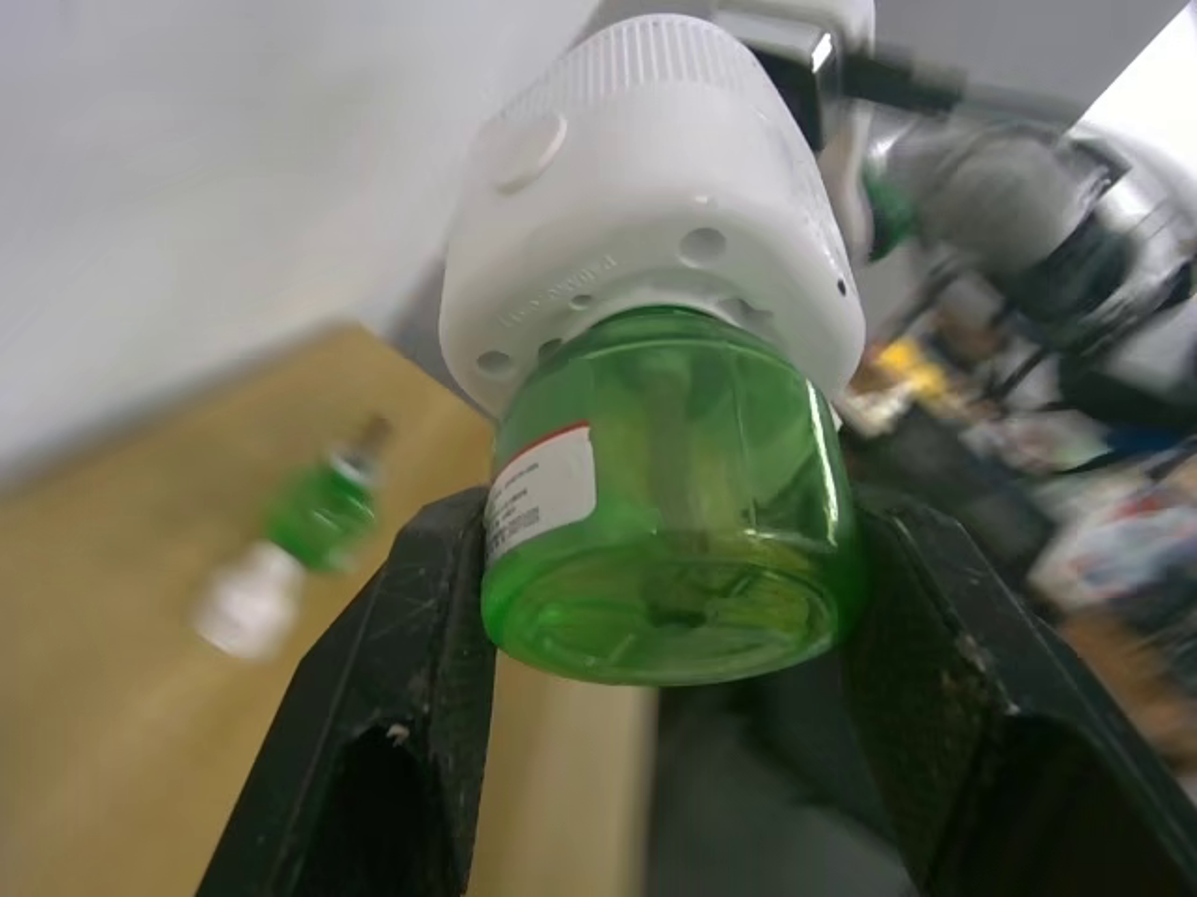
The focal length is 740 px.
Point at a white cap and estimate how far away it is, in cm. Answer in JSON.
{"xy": [247, 615], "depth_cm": 28.3}
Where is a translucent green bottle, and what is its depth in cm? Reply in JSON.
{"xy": [670, 531], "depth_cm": 6.7}
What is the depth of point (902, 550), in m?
0.071
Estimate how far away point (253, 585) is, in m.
0.290
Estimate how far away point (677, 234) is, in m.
0.084
